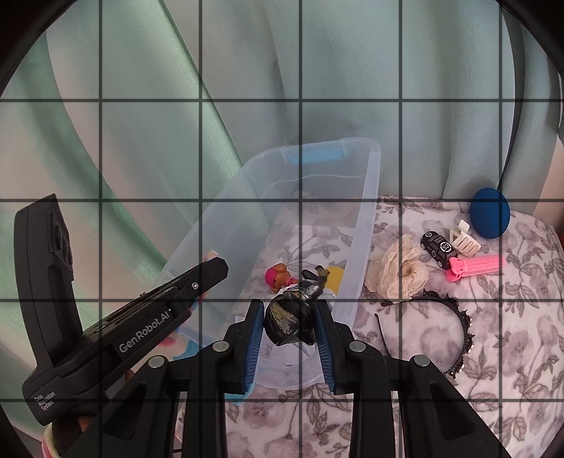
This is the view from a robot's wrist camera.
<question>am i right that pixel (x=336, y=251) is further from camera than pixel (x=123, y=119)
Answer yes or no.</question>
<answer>yes</answer>
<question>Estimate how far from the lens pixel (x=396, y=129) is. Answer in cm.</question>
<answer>25.6 centimetres</answer>
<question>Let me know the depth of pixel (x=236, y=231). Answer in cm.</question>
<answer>31.3 centimetres</answer>
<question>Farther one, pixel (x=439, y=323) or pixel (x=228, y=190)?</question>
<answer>pixel (x=228, y=190)</answer>
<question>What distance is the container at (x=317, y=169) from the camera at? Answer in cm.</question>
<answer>31.9 centimetres</answer>
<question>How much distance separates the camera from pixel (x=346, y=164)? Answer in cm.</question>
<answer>29.2 centimetres</answer>
